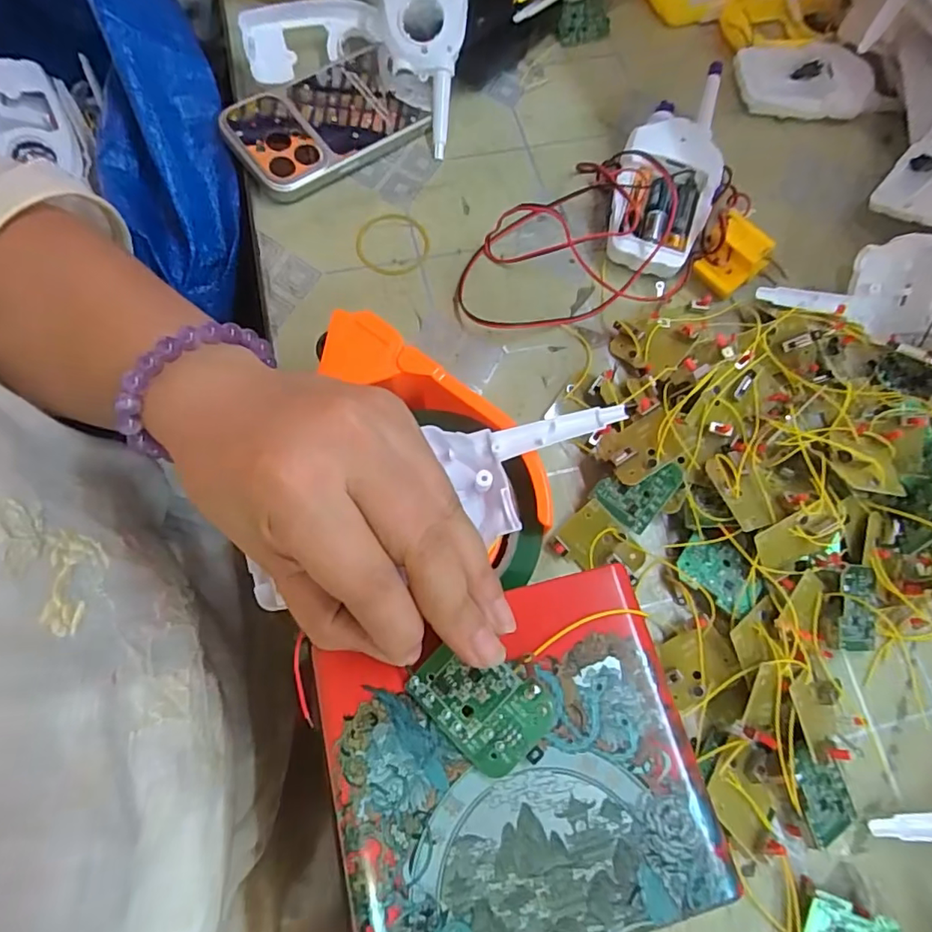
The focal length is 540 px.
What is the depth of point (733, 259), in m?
0.33
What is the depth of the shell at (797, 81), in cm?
41.2
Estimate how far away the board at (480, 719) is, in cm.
17.5
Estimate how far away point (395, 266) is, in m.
0.36
